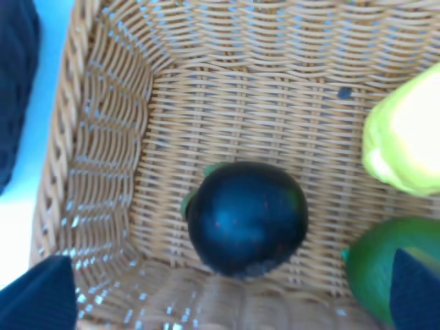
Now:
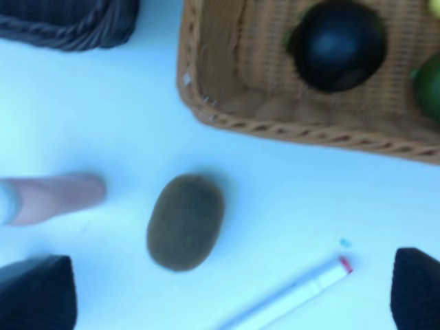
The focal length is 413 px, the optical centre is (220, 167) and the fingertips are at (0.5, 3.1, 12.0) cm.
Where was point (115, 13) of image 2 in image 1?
out of view
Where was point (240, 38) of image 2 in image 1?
[136, 195]
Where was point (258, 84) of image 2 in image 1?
[159, 252]
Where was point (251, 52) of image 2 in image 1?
[150, 212]
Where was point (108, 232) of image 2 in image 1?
out of view
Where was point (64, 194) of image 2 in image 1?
out of view
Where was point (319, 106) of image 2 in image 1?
[232, 286]
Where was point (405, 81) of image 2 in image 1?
[338, 252]
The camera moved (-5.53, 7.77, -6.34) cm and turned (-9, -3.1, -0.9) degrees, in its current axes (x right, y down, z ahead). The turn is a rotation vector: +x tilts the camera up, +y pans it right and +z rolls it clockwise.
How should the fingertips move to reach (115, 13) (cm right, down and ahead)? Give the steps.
In image 1: out of view, so can't triangulate
Estimated depth ≈ 25.5 cm
Right of the camera = (x - centre x) · depth / focal length = (115 - 220) · 25.5 / 413 = -6.5 cm
Down from the camera = (y - centre y) · depth / focal length = (13 - 167) · 25.5 / 413 = -9.5 cm
Offset = (right, down, depth) - fingertips = (-6.5, -9.5, 25.5) - (0.5, 3.1, 12.0) = (-7.0, -12.6, 13.5) cm
Between the fingers? no
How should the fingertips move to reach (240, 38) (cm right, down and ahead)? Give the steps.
In image 1: (136, 195)
Lens distortion: small
Without the rotation = (136, 195) rotated by (9, 3.1, 0.9) degrees = (159, 129)
Disparity in y = 129 - 38 = 91 px
Pixels from centre = 129 - 167 = -38 px
Depth = (focal length · move down - pixels from centre · move ahead) / disparity = (413 · 7.77 - (-38) · (-6.34)) / 91 = (3209.01 - 240.92) / 91 = 2968.09 / 91 = 32.6 cm
Right of the camera = (x - centre x) · depth / focal length = (240 - 220) · 32.6 / 413 = 1.6 cm
Down from the camera = (y - centre y) · depth / focal length = (38 - 167) · 32.6 / 413 = -10.2 cm
Offset = (right, down, depth) - fingertips = (1.6, -10.2, 32.6) - (0.5, 3.1, 12.0) = (1.1, -13.3, 20.6) cm
Between the fingers? no
